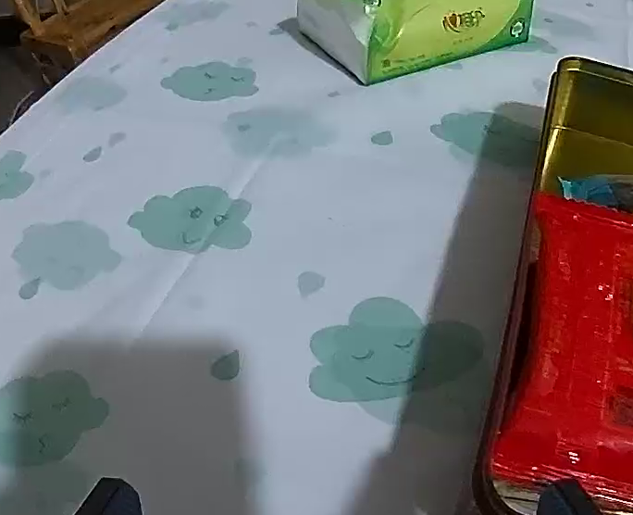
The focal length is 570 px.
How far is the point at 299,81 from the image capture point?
0.35 m

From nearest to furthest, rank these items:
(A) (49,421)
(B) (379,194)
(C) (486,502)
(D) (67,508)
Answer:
(C) (486,502) → (D) (67,508) → (A) (49,421) → (B) (379,194)

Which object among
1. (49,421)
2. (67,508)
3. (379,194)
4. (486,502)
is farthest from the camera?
(379,194)

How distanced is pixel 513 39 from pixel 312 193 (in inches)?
7.72

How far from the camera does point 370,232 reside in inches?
10.11

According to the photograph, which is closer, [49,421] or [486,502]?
[486,502]

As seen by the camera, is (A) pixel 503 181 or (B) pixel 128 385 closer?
(B) pixel 128 385

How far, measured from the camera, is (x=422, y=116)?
0.31 metres

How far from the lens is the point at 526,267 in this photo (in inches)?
6.82

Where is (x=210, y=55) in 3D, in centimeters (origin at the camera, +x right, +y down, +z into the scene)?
(-7.5, -14.5, 38.3)

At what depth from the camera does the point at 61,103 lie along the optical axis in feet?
1.22

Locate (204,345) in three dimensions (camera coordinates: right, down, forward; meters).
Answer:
(-0.045, 0.035, 0.225)

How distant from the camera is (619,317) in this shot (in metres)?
0.16

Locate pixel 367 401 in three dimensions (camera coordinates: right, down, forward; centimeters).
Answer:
(1.9, 5.2, 20.3)

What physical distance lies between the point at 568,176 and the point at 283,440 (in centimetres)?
18.9

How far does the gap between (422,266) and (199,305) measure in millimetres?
96

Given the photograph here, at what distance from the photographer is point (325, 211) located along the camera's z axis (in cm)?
26.7

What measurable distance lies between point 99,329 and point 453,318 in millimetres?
151

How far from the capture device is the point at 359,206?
26.8 cm

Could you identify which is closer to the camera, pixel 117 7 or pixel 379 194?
pixel 379 194

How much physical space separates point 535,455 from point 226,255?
0.16 metres

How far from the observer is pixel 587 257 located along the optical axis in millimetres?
174

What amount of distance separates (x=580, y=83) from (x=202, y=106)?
0.22 m
